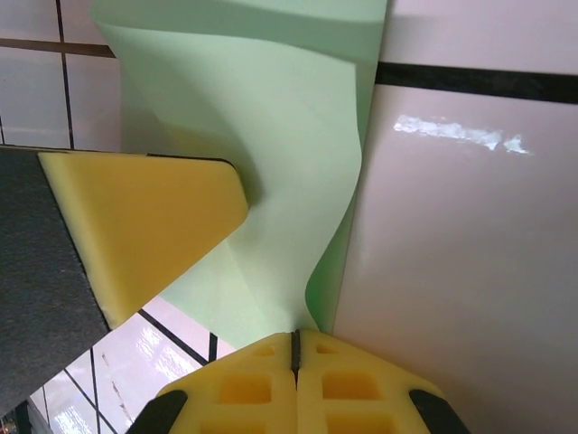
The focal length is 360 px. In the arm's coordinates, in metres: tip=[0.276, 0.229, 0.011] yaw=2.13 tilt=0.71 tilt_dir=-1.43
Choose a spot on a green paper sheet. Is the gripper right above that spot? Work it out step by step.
Green paper sheet: pixel (259, 85)
Going straight down, the gripper lands at: (304, 346)
Offset right in the image ≈ -0.008 m
Offset up in the image ≈ 0.068 m
Image right, in the arm's axes = (cos(yaw), sin(yaw)) = (cos(2.13), sin(2.13)) = (-0.531, 0.848)
Image up, in the arm's axes = (-sin(yaw), cos(yaw)) = (-0.848, -0.531)
Move = offset right × image right + offset up × image up = -0.008 × (-0.531, 0.848) + 0.068 × (-0.848, -0.531) = (-0.053, -0.043) m
New position = tip + move = (0.276, 0.229) + (-0.053, -0.043) = (0.223, 0.186) m
Length of the move = √((-0.053)² + (-0.043)²) = 0.068 m
Lined up (within 0.02 m)? 0.068 ≥ 0.02, so no
